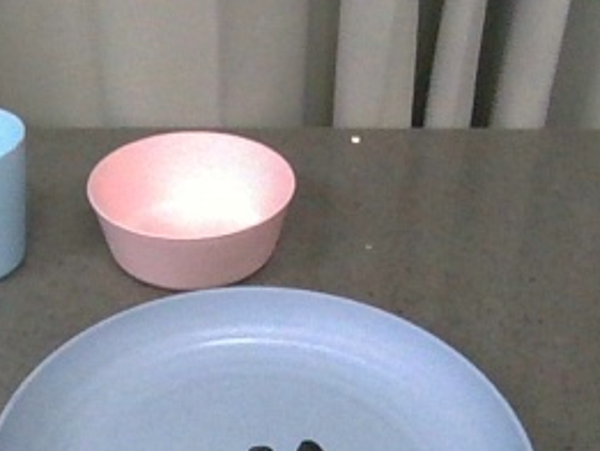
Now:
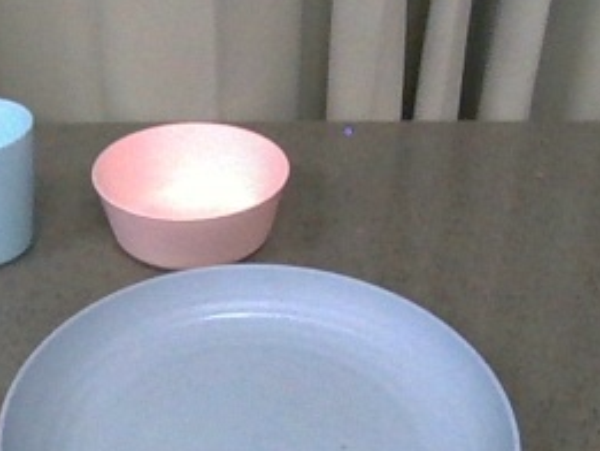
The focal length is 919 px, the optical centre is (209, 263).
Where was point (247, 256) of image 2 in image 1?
[249, 276]
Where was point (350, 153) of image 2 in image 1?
[358, 162]
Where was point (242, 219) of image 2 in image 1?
[244, 237]
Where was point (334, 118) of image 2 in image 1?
[341, 125]
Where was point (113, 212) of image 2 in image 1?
[109, 228]
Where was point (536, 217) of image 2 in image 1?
[553, 234]
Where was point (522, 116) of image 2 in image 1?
[538, 123]
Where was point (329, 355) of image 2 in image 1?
[337, 386]
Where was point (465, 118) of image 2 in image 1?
[478, 125]
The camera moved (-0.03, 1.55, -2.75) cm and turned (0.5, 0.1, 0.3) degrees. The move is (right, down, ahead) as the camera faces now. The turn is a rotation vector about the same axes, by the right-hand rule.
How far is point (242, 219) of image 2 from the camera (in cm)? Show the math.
Match in image 1: (244, 237)
Lens distortion: small
With the camera's turn undone = (244, 237) rotated by (-0.5, -0.1, -0.3) degrees = (242, 245)
Parallax in y = 245 - 219 = 26 px
Pixels from centre = 245 - 263 = -18 px
Depth = (focal length · move down - pixels from centre · move ahead) / parallax = (919 · 1.55 - (-18) · (-2.75)) / 26 = (1424.45 - 49.5) / 26 = 1374.95 / 26 = 52.9 cm
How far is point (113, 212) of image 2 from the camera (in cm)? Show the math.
Match in image 1: (109, 228)
Lens distortion: small
With the camera's turn undone = (109, 228) rotated by (-0.5, -0.1, -0.3) degrees = (107, 237)
Parallax in y = 237 - 212 = 25 px
Pixels from centre = 237 - 263 = -26 px
Depth = (focal length · move down - pixels from centre · move ahead) / parallax = (919 · 1.55 - (-26) · (-2.75)) / 25 = (1424.45 - 71.5) / 25 = 1352.95 / 25 = 54.1 cm
